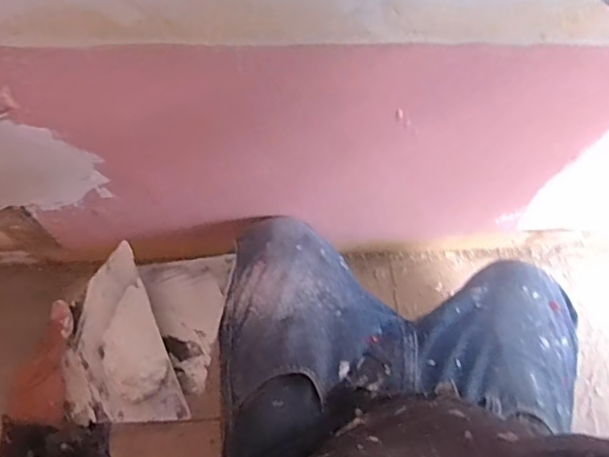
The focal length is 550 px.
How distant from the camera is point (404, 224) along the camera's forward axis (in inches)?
35.27

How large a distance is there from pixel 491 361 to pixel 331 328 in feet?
0.66

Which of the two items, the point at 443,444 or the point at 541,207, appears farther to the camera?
the point at 541,207

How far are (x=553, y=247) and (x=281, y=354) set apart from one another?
657 millimetres

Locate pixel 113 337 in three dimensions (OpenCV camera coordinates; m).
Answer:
(-0.146, 0.084, 0.419)

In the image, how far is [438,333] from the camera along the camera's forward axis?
0.70 meters

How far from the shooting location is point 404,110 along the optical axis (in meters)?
0.58

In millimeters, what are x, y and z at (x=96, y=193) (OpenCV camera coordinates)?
(-276, -46, 723)

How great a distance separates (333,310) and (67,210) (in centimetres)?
39.3

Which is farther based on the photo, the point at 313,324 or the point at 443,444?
the point at 313,324

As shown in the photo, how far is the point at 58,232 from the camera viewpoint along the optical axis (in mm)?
819

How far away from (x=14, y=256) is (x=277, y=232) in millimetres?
494

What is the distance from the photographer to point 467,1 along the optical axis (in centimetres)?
42.7

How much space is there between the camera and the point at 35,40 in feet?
1.44

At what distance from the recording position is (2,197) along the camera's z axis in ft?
2.32

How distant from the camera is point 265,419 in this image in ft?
1.97

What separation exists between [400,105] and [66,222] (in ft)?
1.69

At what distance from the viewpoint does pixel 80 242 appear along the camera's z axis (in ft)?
2.77

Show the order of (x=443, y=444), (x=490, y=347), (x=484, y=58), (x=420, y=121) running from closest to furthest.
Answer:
(x=443, y=444) → (x=484, y=58) → (x=420, y=121) → (x=490, y=347)

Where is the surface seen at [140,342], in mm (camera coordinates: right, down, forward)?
(-126, 87, 418)

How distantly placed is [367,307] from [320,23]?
1.255ft

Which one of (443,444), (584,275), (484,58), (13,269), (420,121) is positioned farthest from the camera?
(584,275)

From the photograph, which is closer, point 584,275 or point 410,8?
point 410,8
